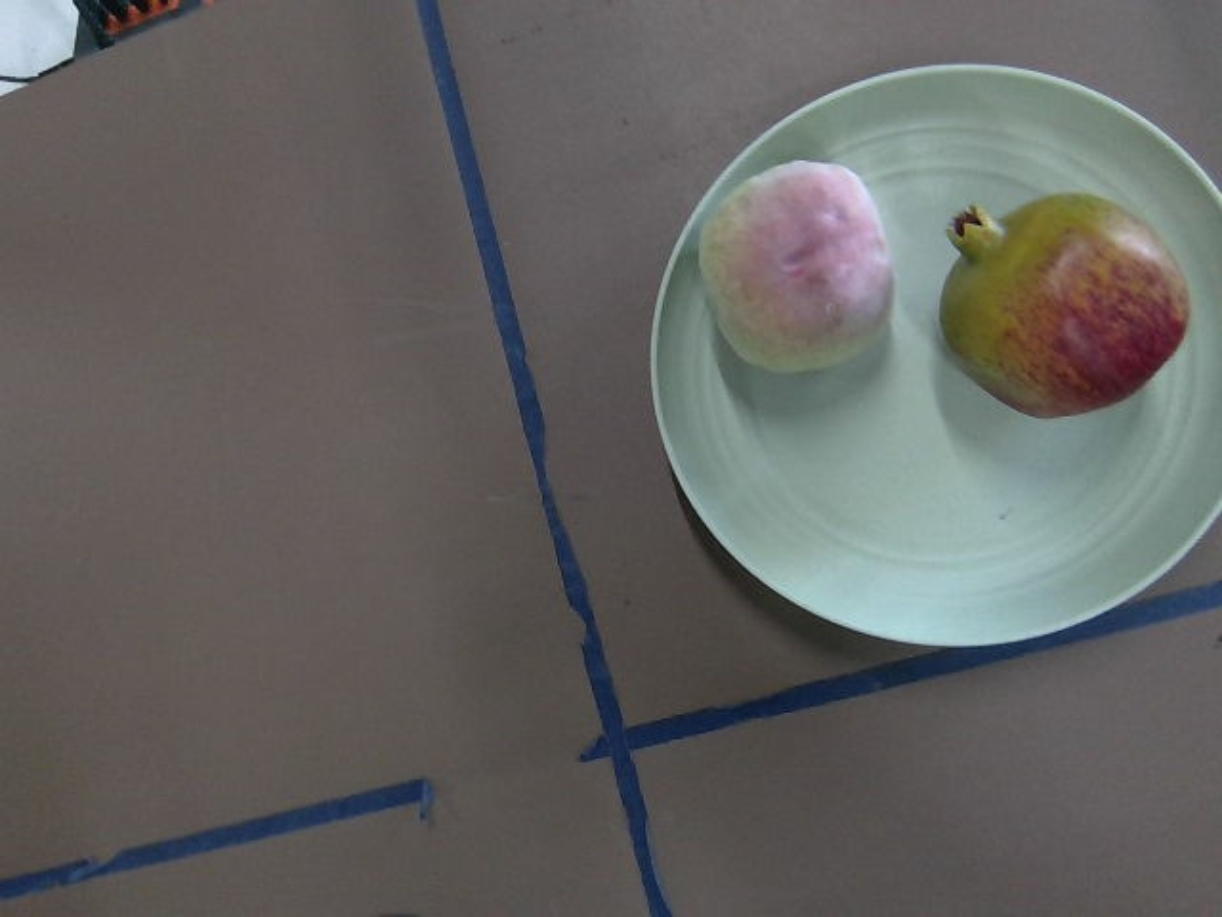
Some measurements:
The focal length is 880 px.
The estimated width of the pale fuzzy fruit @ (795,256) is 6.6 centimetres.
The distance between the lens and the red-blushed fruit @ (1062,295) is 28.7 centimetres.
